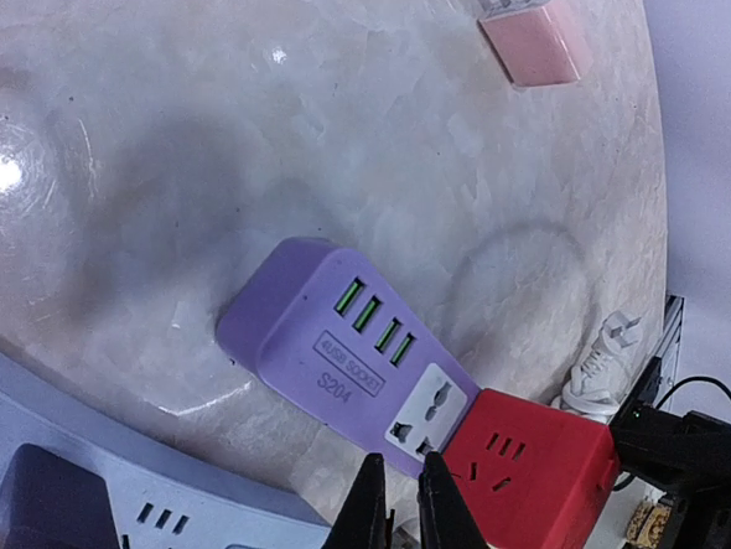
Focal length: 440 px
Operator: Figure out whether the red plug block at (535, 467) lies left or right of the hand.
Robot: Right.
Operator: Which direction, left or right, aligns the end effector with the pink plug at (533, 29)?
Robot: Right.
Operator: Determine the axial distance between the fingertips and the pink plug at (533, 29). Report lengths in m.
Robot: 0.139 m.
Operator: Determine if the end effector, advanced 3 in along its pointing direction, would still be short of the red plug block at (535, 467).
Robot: No.
